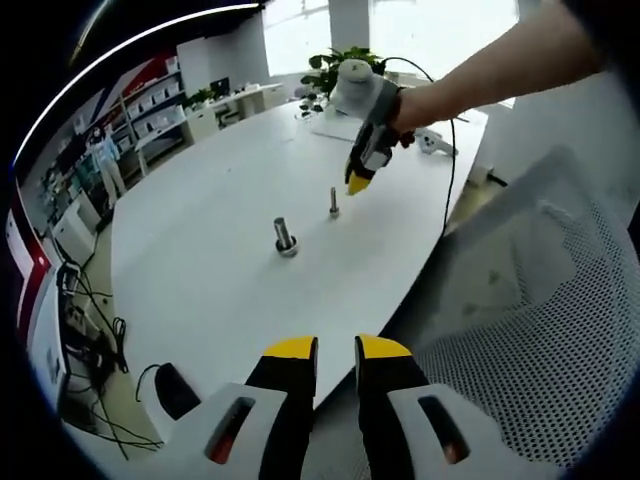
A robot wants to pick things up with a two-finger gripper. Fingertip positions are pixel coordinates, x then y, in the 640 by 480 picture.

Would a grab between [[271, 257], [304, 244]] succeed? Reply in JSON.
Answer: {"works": false, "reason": "misses"}

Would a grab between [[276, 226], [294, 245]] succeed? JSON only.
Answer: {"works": true}

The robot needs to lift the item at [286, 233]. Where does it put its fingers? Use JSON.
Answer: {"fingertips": [[265, 243], [302, 229]]}

